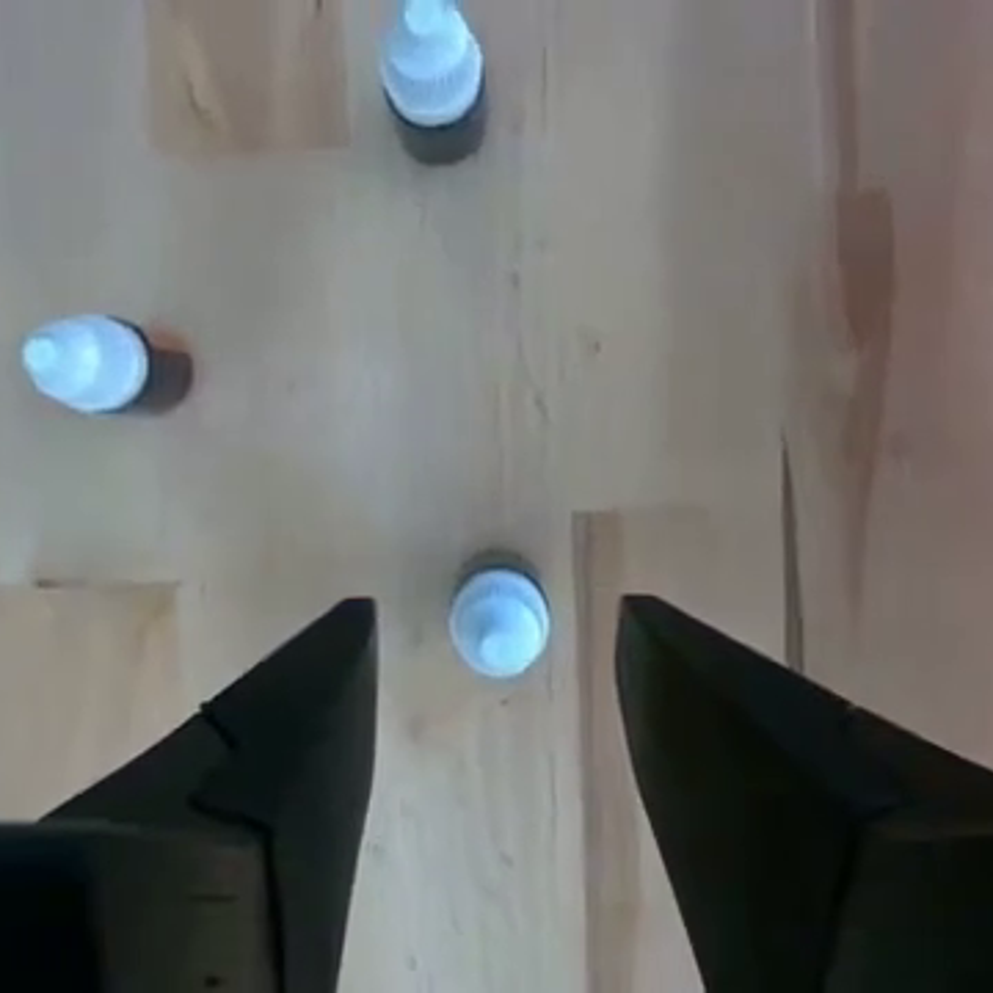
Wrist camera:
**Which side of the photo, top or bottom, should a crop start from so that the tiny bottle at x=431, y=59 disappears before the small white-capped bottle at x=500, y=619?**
Top

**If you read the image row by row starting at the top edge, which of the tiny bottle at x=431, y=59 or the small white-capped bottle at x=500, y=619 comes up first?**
The tiny bottle

